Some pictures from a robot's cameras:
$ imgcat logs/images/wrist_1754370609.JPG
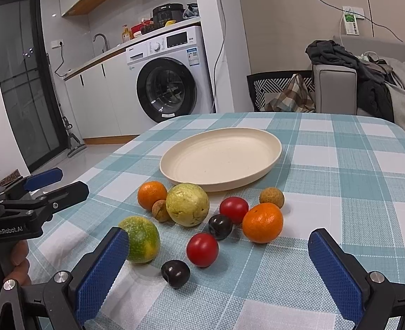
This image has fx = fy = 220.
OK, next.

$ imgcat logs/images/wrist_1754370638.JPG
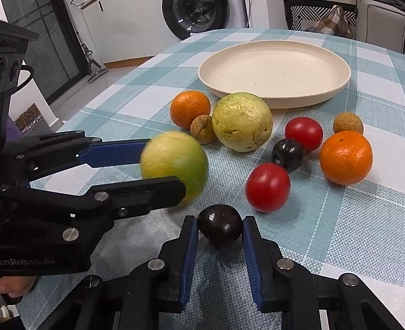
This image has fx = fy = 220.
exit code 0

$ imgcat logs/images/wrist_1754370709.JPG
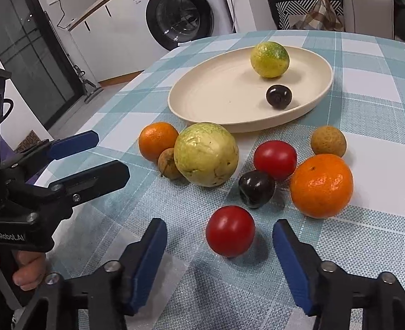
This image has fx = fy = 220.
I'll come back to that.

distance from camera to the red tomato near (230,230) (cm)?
11.1
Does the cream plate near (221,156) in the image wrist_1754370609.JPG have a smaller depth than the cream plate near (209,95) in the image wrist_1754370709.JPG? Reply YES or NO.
NO
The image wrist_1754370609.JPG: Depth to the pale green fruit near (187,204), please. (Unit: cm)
21.6
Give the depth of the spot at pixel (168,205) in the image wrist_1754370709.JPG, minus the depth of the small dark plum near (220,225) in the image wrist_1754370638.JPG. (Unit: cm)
6.7
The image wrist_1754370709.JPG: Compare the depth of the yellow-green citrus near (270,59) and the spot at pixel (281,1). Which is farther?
spot at pixel (281,1)
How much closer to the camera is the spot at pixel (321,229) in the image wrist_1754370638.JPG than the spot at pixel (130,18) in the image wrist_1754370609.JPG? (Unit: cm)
176.9
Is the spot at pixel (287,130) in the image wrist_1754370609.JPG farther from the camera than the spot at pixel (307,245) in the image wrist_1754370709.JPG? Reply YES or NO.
YES
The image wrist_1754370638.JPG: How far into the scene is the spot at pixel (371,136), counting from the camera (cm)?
15.8
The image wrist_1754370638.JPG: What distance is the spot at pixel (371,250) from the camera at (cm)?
9.7
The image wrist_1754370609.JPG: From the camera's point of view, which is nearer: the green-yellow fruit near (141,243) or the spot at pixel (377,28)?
green-yellow fruit near (141,243)
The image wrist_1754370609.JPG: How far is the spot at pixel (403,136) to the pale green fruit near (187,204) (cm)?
46.2
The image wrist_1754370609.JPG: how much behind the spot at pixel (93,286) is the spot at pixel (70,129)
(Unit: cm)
220.4
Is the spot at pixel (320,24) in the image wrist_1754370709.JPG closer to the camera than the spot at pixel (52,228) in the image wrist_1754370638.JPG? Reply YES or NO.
NO
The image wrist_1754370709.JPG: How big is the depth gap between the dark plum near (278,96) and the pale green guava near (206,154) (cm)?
5.4
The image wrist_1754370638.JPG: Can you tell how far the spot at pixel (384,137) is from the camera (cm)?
15.3
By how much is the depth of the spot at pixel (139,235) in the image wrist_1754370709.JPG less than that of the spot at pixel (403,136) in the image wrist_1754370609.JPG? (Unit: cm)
14.5
